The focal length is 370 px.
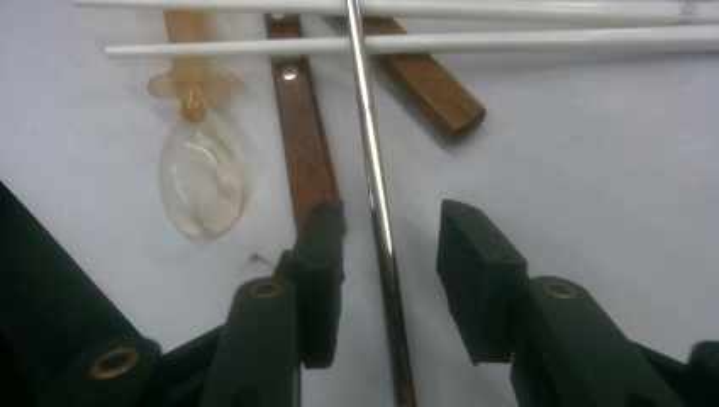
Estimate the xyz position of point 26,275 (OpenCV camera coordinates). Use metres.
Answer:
(-0.120, 0.026, 0.133)

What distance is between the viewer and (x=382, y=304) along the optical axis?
0.400ft

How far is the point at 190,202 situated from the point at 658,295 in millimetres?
159

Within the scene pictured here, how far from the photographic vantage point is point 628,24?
0.14 m

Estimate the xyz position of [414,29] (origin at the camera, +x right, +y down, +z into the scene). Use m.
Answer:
(0.022, -0.069, 0.144)

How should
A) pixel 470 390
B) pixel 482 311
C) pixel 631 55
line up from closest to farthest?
pixel 482 311 → pixel 470 390 → pixel 631 55

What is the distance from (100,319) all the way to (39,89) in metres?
0.10

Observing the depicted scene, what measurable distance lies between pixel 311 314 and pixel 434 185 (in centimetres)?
7.4

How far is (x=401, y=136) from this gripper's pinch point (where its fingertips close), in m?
0.04

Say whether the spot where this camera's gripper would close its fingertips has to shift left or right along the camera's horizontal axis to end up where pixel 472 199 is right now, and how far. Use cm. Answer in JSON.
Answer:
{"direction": "right", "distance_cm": 3.0}

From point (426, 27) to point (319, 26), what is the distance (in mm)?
42

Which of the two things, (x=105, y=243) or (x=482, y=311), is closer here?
(x=482, y=311)

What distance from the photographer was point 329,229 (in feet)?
0.28

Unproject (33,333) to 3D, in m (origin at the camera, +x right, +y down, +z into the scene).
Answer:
(-0.113, 0.045, 0.127)

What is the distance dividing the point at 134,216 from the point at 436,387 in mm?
122

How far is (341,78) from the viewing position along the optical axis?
142 mm

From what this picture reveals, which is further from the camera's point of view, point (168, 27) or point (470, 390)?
point (168, 27)

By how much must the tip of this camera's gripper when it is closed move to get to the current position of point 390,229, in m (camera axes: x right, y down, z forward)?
(0.002, 0.002, 0.012)

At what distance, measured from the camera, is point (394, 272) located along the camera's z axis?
11.9cm

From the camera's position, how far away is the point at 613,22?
0.14 metres

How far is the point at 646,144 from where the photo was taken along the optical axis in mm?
126

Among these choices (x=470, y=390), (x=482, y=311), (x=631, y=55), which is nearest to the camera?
(x=482, y=311)

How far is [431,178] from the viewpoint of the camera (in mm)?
130

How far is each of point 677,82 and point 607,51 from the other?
2.5cm

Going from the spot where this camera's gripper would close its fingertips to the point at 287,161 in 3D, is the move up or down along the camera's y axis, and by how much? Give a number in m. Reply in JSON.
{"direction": "up", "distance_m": 0.021}

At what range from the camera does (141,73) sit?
0.497ft
